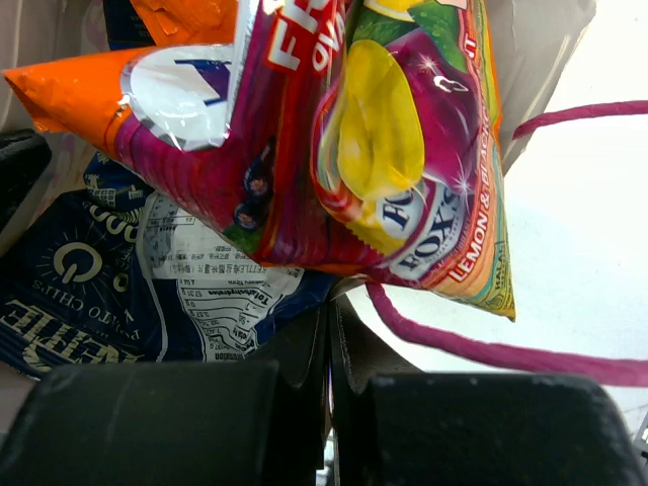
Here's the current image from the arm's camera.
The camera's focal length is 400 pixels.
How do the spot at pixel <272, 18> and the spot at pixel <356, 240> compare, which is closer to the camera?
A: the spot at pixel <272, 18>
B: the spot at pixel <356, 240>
A
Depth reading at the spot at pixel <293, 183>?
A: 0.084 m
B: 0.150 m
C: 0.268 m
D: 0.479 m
A
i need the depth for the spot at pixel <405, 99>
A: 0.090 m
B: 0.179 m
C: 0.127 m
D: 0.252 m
A
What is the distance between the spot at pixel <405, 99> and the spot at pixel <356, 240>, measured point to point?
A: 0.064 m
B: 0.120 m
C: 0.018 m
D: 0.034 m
D
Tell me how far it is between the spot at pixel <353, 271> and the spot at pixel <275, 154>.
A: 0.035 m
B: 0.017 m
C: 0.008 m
A
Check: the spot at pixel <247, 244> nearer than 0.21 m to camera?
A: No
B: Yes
B
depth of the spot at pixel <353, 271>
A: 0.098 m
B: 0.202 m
A
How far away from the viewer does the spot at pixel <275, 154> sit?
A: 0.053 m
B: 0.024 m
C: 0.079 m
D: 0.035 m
C
